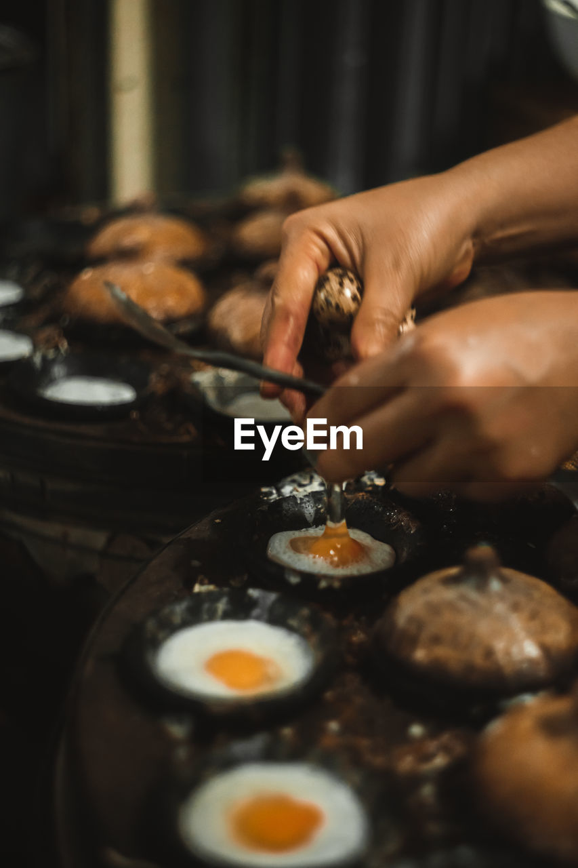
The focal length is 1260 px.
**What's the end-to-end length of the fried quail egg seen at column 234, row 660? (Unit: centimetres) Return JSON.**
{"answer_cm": 5.2}

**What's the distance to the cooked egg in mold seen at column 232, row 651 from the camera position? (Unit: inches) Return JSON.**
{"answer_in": 16.6}

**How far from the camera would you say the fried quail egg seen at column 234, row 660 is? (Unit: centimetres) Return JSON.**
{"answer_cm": 41.8}

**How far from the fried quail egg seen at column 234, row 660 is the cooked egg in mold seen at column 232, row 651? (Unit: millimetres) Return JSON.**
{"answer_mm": 5}

